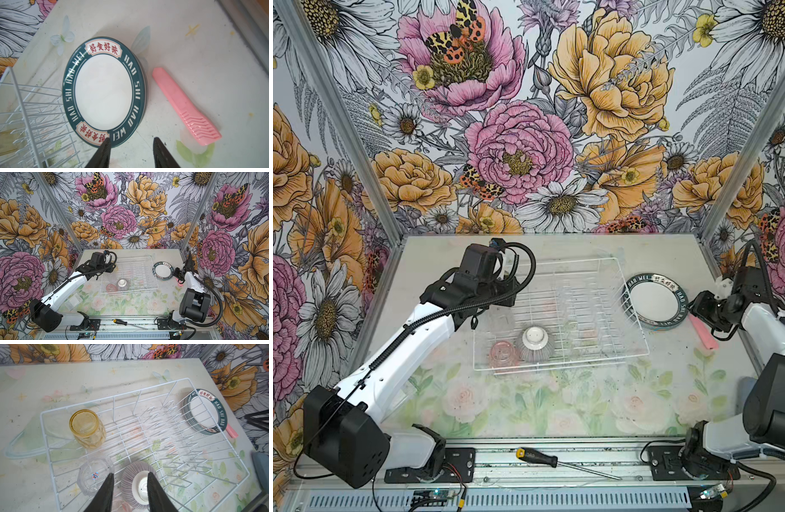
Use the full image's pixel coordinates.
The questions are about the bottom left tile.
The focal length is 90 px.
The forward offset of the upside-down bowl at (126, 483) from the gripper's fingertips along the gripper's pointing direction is 0.093 meters.
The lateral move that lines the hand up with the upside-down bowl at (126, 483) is 0.011 meters to the left.
